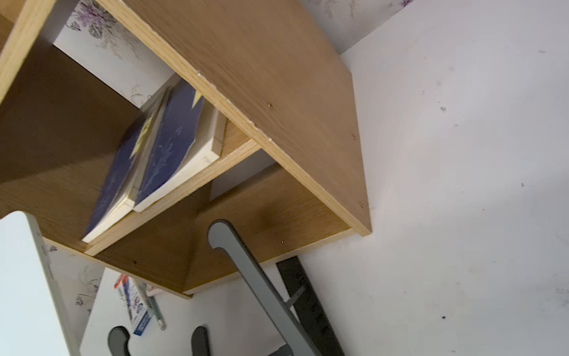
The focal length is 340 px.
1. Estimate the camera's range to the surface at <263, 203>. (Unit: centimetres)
46.8
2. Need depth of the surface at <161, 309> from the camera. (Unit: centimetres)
54.1
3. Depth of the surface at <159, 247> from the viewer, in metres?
0.507
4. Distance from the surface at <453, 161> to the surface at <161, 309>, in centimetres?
47.6
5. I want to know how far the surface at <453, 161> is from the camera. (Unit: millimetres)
343
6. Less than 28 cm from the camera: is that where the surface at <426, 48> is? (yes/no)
no
